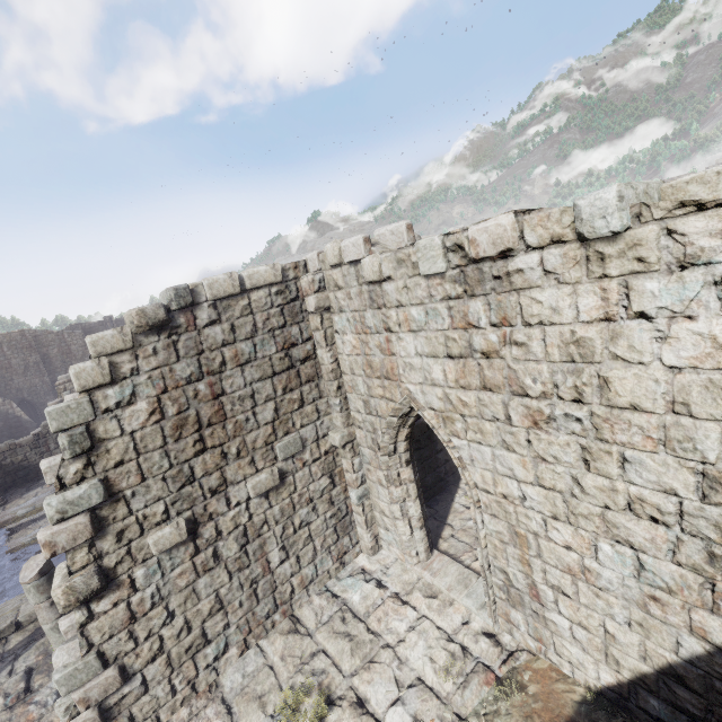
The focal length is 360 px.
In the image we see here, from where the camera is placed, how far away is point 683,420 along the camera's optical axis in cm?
317

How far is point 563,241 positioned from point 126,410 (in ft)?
20.7

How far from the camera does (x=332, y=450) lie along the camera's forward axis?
312 inches

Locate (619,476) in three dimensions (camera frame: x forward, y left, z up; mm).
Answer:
(3789, -2717, -1214)

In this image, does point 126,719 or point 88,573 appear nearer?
point 88,573

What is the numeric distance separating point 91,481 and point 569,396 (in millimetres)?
6618

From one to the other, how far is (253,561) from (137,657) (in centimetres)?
213

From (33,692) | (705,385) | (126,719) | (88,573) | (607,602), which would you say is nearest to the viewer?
(705,385)

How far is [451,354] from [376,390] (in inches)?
80.9

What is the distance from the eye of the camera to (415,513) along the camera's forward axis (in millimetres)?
7449

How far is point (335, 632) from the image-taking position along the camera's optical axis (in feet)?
22.6

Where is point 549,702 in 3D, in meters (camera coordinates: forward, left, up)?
(5.07, -2.66, -4.80)

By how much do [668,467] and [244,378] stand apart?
6.05 m

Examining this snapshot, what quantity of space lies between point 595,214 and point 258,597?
8.20 metres

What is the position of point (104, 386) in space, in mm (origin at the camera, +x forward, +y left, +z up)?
(5473, 3891, -385)

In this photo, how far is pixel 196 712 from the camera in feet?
20.2

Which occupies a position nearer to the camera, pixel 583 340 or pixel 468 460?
pixel 583 340

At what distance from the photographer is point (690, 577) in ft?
11.7

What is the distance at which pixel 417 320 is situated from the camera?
5383mm

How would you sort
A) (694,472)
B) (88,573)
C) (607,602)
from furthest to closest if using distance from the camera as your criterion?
(88,573), (607,602), (694,472)

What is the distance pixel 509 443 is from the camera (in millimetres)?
4773

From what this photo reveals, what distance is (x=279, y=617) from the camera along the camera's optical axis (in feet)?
24.2
